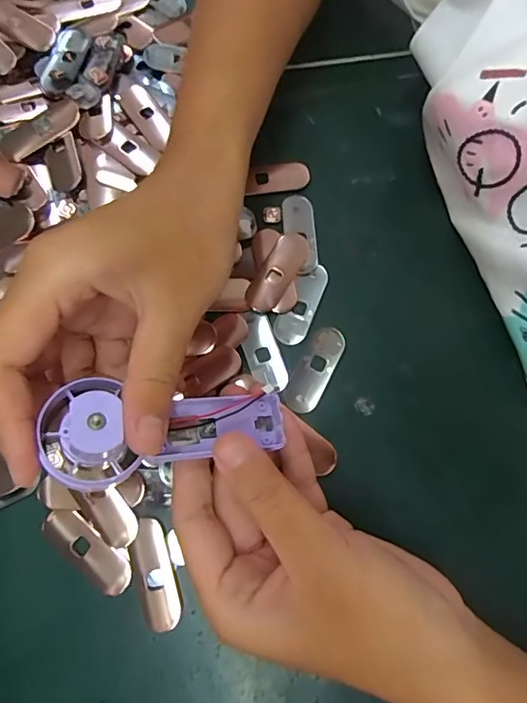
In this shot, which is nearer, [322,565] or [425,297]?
[322,565]

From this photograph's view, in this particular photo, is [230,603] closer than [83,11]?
Yes

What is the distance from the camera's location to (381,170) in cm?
30.1

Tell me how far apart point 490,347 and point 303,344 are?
0.104 m

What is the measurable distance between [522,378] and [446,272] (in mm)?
71

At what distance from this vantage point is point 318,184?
0.975ft

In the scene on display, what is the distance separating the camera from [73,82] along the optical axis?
0.951 ft

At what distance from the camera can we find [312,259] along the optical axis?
28.3 centimetres

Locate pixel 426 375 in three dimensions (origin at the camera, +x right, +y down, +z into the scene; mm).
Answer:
(89, 13, 270)

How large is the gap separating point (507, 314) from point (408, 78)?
172 millimetres

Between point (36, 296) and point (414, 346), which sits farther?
point (414, 346)

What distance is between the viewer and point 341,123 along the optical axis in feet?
1.026

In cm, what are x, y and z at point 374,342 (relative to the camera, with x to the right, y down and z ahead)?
(6.1, -0.5, 27.1)

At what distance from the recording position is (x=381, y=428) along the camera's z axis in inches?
10.27

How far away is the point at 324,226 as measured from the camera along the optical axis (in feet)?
0.952

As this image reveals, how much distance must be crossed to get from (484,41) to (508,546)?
0.244 m

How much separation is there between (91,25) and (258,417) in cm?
27.5

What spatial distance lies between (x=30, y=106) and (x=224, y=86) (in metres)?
0.142

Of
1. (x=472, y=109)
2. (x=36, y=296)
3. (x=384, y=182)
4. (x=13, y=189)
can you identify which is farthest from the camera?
(x=384, y=182)

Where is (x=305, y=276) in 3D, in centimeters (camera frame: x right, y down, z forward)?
(2.4, -4.2, 28.0)

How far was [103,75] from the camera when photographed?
291 mm

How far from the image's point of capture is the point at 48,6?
0.317m

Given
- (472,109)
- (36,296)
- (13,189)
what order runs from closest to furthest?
(36,296)
(472,109)
(13,189)
